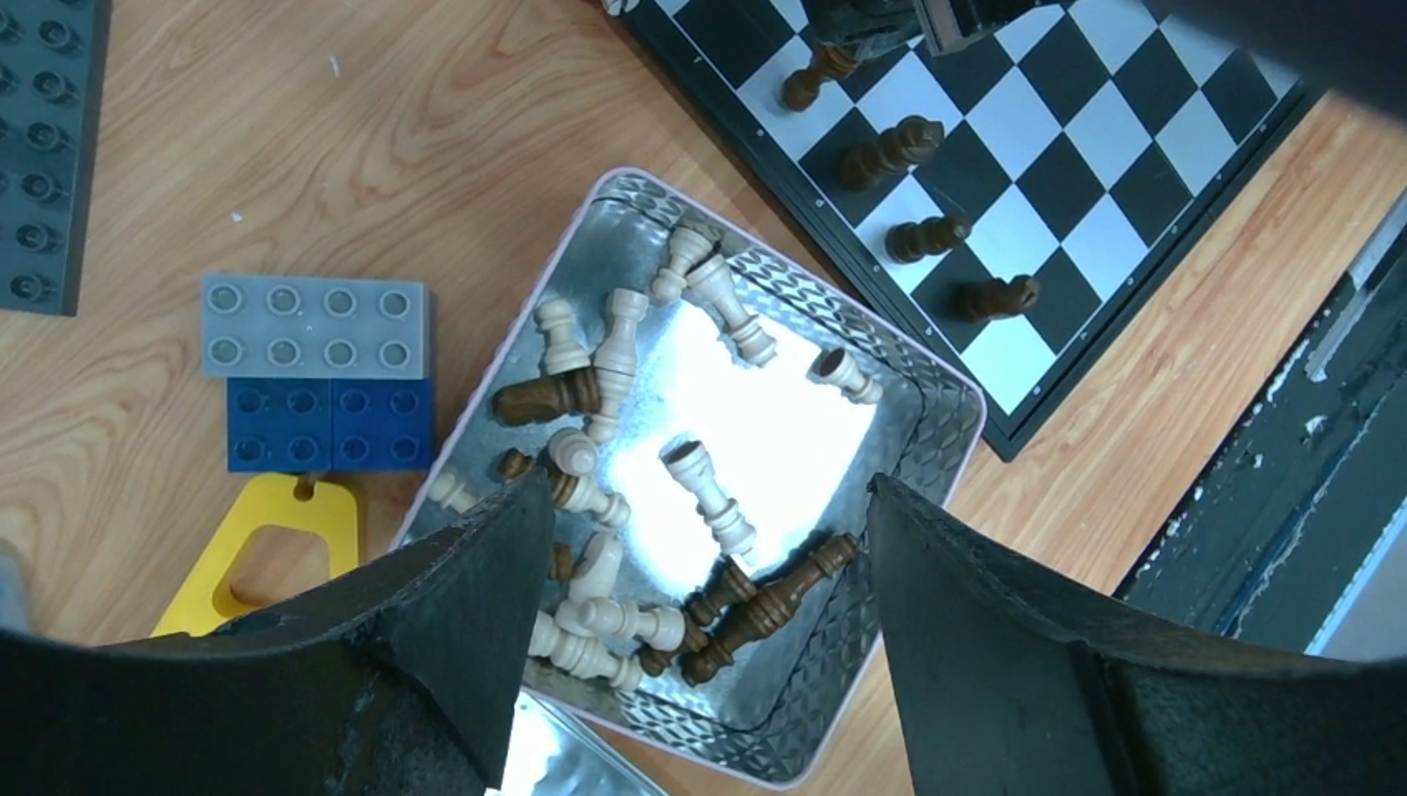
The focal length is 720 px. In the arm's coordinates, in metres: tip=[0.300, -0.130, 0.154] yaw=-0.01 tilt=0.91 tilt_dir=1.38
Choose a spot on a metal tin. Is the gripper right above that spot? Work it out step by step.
Metal tin: at (954, 415)
Spot straight below the gripper: (630, 445)
Offset right in the picture ~ 0.130 m
Offset up in the picture ~ 0.013 m
Picture right, in the arm's axes = (cos(yaw), sin(yaw)) = (cos(-0.01), sin(-0.01)) = (1.000, -0.010)
Picture up, in the arm's axes = (-sin(yaw), cos(yaw)) = (0.010, 1.000)
Move = offset right * picture right + offset up * picture up = 0.130 * (1.000, -0.010) + 0.013 * (0.010, 1.000) = (0.130, 0.012) m
New position = tip + move = (0.300, -0.130) + (0.130, 0.012) = (0.430, -0.118) m
Length of the move = sqrt(0.130**2 + 0.012**2) = 0.131 m
Lined up (within 0.02 m)? 0.131 >= 0.02, so no
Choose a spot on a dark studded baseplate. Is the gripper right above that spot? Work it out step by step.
Dark studded baseplate: at (42, 148)
Spot straight below the gripper: (630, 445)
Offset right in the picture ~ -0.190 m
Offset up in the picture ~ 0.095 m
Picture right, in the arm's axes = (cos(yaw), sin(yaw)) = (cos(-0.01), sin(-0.01)) = (1.000, -0.010)
Picture up, in the arm's axes = (-sin(yaw), cos(yaw)) = (0.010, 1.000)
Move = offset right * picture right + offset up * picture up = -0.190 * (1.000, -0.010) + 0.095 * (0.010, 1.000) = (-0.189, 0.097) m
New position = tip + move = (0.300, -0.130) + (-0.189, 0.097) = (0.111, -0.033) m
Length of the move = sqrt((-0.189)**2 + 0.097**2) = 0.212 m
Lined up (within 0.02 m)? 0.212 >= 0.02, so no
